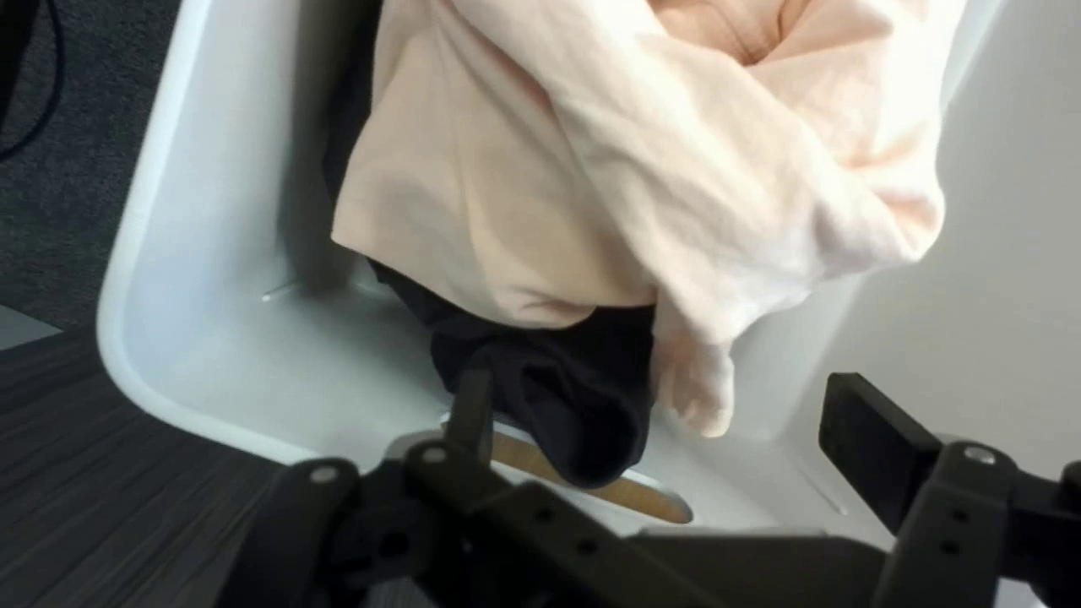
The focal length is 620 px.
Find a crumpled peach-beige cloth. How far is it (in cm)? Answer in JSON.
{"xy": [625, 186], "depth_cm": 14.8}
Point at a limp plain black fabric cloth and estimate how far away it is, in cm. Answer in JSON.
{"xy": [554, 380], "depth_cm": 22.4}
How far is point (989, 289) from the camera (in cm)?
26.7
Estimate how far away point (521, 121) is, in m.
0.169
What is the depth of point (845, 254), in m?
0.162
